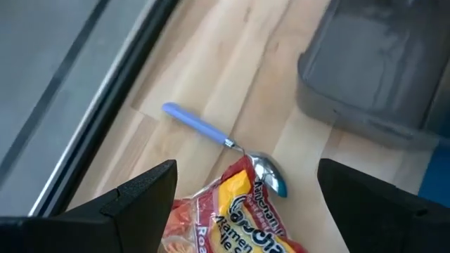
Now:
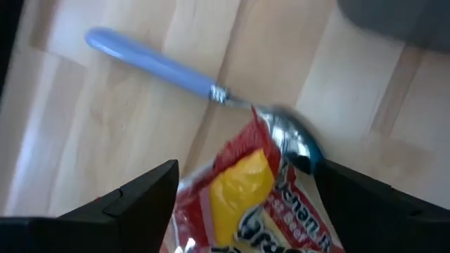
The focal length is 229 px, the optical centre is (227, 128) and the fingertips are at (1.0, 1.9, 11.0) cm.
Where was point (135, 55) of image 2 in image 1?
[186, 118]
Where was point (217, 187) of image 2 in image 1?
[222, 188]
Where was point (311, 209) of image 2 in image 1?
[275, 214]
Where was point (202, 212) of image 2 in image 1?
[212, 199]
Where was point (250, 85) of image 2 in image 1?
[247, 140]
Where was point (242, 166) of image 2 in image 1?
[234, 177]
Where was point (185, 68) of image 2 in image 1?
[213, 128]
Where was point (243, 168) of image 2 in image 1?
[235, 179]
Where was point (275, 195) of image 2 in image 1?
[253, 202]
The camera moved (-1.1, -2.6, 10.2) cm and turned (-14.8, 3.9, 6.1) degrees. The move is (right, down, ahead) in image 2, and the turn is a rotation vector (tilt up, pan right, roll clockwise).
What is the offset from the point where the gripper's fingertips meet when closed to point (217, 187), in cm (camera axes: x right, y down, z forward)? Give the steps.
Match in image 1: (222, 188)
Lens distortion: small
Without the rotation = (222, 188) rotated by (14.8, -3.9, -6.1) degrees = (210, 129)
Disparity in y = 129 − 187 = -58 px
Pixels from centre = 129 − 128 = 1 px
Depth = (focal length × move down − pixels from centre × move ahead) / disparity = (229 × (-2.6) − 1 × 10.2) / (-58) = (-595.4 − 10.2) / (-58) = -605.6 / (-58) = 10.4 cm
Right of the camera = (x − centre x) × depth / focal length = (217 − 227) × 10.4 / 229 = -0.5 cm
Down from the camera = (y − centre y) × depth / focal length = (187 − 128) × 10.4 / 229 = 2.7 cm
Offset = (right, down, depth) − fingertips = (-0.5, 2.7, 10.4) − (1.0, 1.9, 11.0) = (-1.5, 0.8, -0.6) cm
Between the fingers? yes
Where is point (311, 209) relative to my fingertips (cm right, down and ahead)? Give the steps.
Match in image 1: (275, 214)
Lens distortion: small
Without the rotation = (275, 214) rotated by (14.8, -3.9, -6.1) degrees = (262, 146)
Disparity in y = 146 − 209 = -63 px
Pixels from centre = 146 − 128 = 18 px
Depth = (focal length × move down − pixels from centre × move ahead) / disparity = (229 × (-2.6) − 18 × 10.2) / (-63) = (-595.4 − 183.6) / (-63) = -779 / (-63) = 12.4 cm
Right of the camera = (x − centre x) × depth / focal length = (311 − 227) × 12.4 / 229 = 4.5 cm
Down from the camera = (y − centre y) × depth / focal length = (209 − 128) × 12.4 / 229 = 4.4 cm
Offset = (right, down, depth) − fingertips = (4.5, 4.4, 12.4) − (1.0, 1.9, 11.0) = (3.5, 2.5, 1.4) cm
Between the fingers? no
